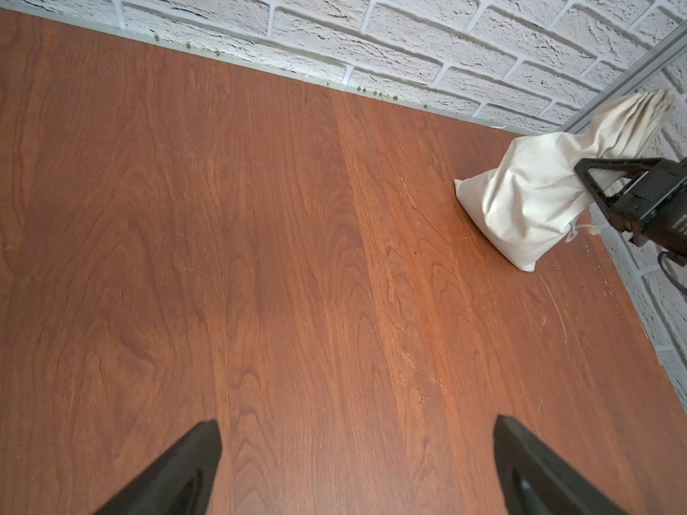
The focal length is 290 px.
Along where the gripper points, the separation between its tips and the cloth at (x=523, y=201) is 32.5 cm.
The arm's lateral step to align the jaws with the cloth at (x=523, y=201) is 22.5 cm to the right.
